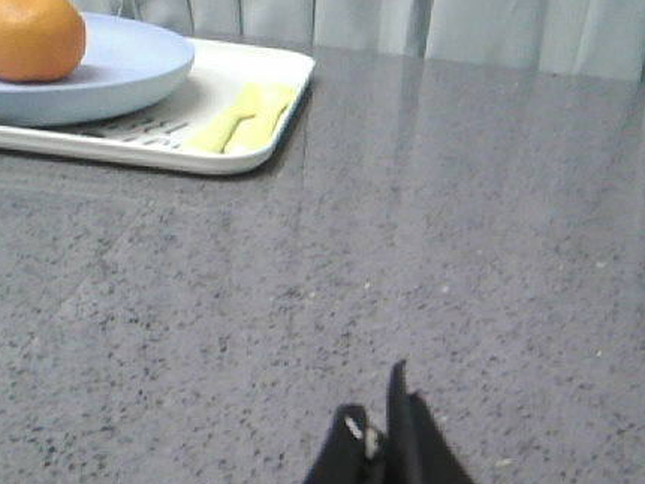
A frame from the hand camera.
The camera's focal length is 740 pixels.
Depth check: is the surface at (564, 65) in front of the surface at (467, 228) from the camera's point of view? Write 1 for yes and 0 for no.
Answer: 0
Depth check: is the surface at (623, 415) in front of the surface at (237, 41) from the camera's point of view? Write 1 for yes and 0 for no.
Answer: 1
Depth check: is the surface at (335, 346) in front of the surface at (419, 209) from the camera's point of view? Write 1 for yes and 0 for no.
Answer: 1
